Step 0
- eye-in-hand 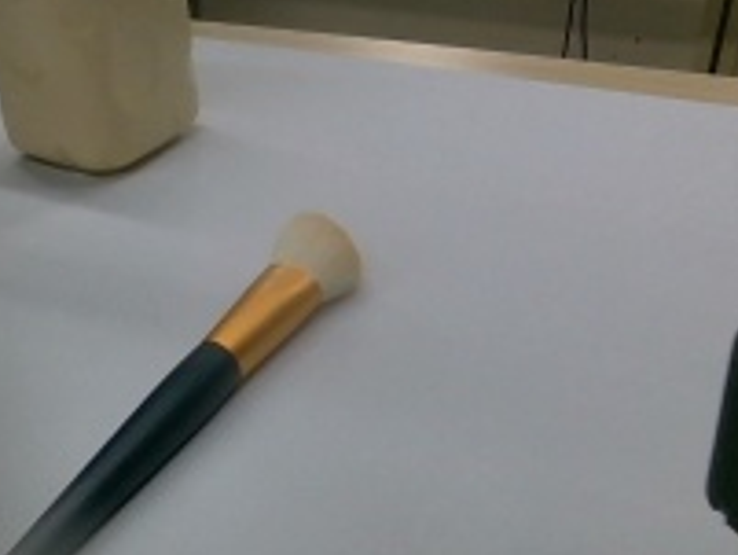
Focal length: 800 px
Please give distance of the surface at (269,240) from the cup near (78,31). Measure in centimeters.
12.4 cm
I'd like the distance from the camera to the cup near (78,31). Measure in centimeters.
32.9 cm
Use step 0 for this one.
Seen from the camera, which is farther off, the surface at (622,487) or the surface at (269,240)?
The surface at (269,240)
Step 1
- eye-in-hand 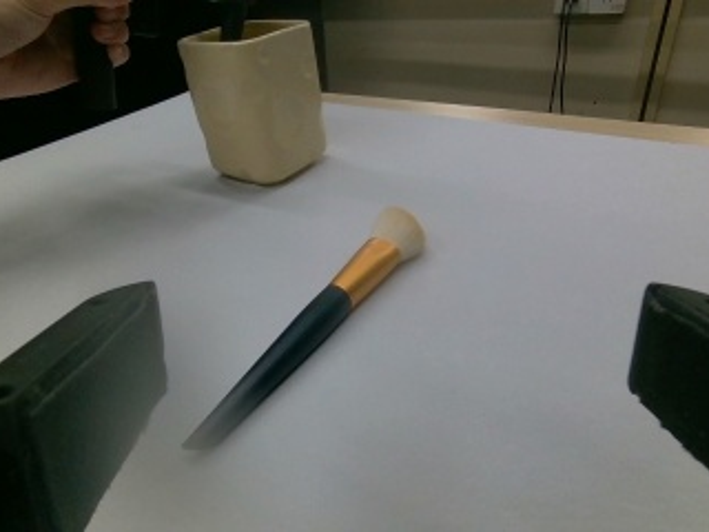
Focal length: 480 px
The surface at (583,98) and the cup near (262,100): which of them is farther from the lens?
The surface at (583,98)
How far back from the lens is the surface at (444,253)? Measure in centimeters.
28.1 cm
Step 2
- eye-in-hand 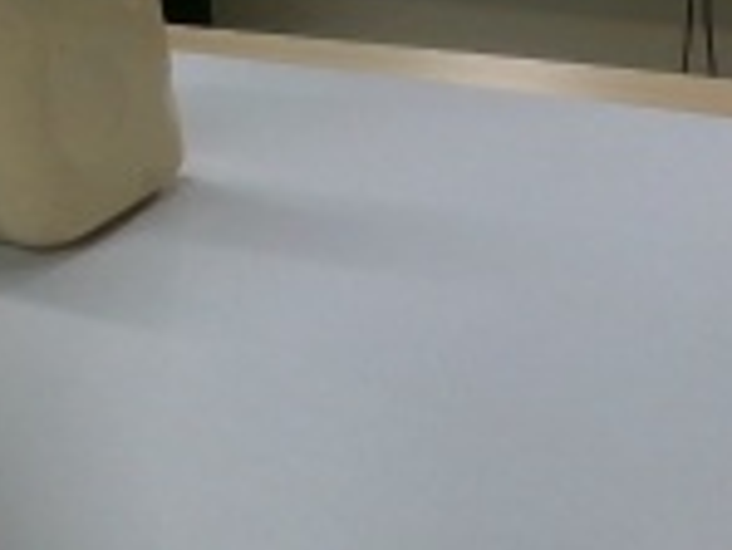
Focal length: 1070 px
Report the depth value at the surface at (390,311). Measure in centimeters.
31.5 cm
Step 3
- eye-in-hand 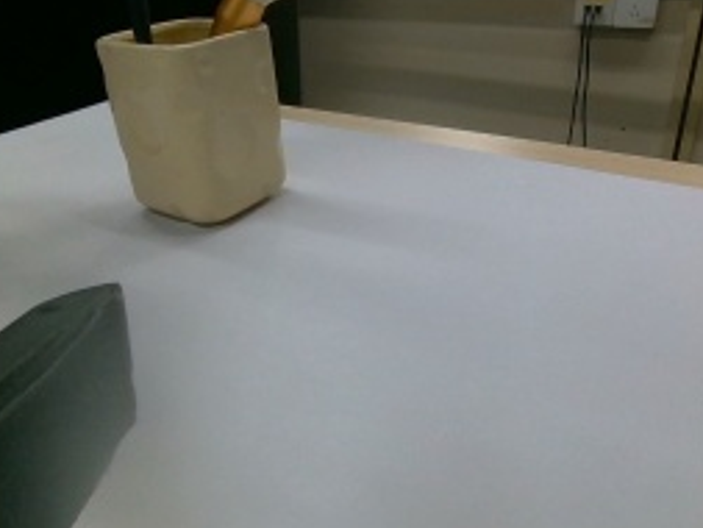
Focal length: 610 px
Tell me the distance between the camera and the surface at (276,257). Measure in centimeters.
33.6 cm
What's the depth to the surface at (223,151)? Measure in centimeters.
35.5 cm
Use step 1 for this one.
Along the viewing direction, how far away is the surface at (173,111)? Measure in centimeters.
60.4 cm
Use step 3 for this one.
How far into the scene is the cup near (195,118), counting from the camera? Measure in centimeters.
33.7 cm
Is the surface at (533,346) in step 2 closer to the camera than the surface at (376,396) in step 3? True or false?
False
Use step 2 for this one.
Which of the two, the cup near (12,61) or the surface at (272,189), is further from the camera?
The surface at (272,189)
